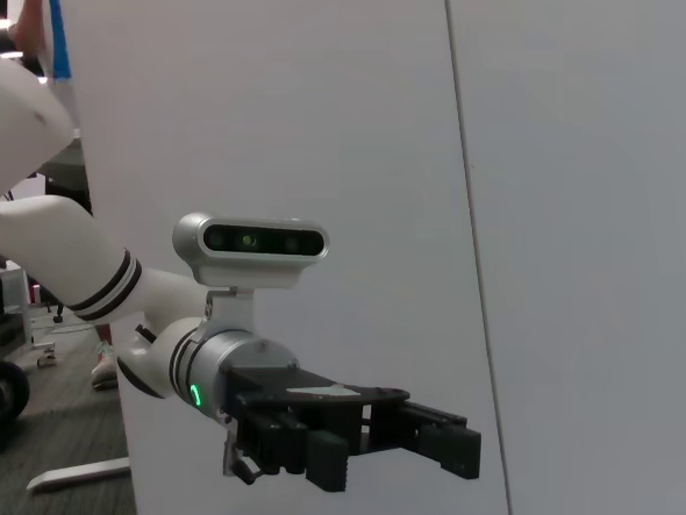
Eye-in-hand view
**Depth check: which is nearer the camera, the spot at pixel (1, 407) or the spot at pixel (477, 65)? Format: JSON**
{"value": "spot at pixel (477, 65)"}

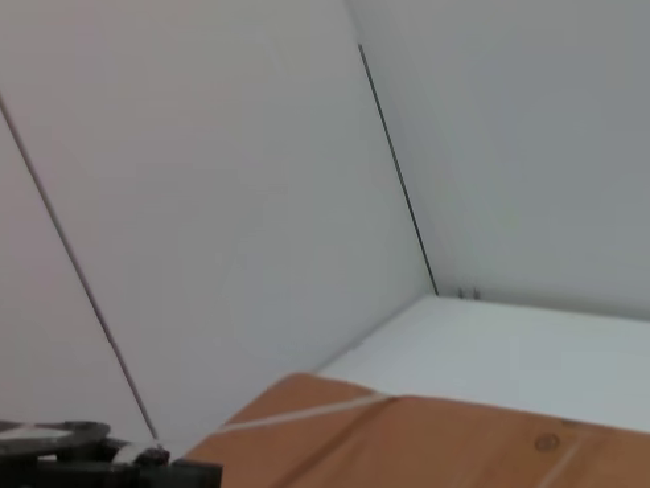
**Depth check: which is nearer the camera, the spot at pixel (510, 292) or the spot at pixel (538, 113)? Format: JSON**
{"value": "spot at pixel (538, 113)"}

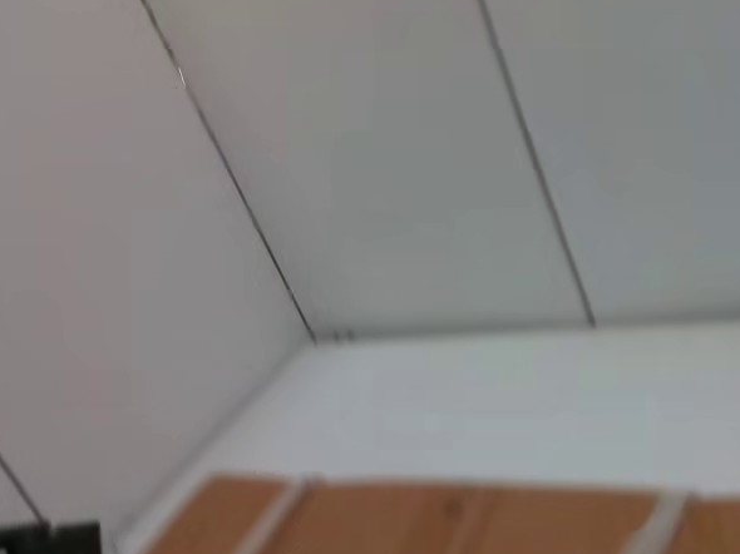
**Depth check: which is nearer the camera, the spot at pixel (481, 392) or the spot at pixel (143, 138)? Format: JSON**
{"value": "spot at pixel (481, 392)"}

